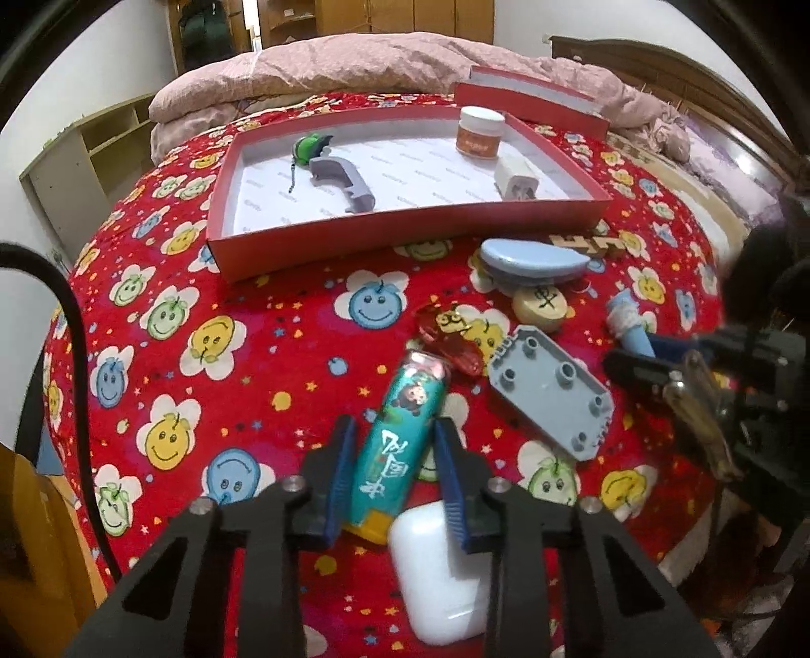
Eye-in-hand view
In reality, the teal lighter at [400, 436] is 23 millimeters wide.
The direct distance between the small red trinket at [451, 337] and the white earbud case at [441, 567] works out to 93 millimeters.
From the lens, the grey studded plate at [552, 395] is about 129 millimeters away.
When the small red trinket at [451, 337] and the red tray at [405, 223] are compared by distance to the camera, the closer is the small red trinket.
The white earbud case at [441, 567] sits 80 millimeters from the camera.
